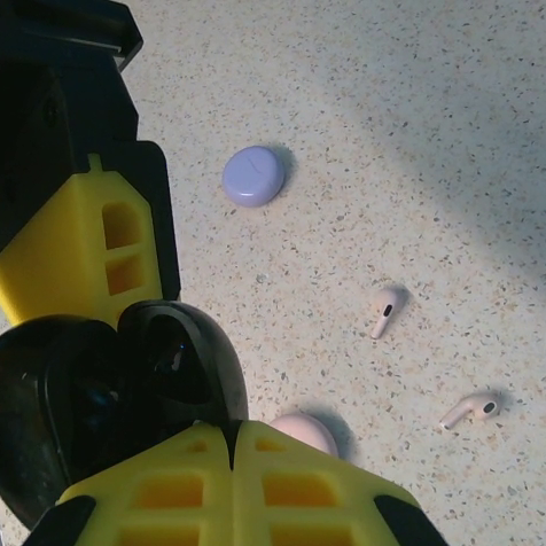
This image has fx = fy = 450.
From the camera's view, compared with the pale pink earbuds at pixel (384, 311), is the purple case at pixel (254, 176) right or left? Left.
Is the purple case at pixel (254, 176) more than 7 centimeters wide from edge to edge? No.
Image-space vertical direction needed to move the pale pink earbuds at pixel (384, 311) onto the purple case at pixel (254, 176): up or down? Up.
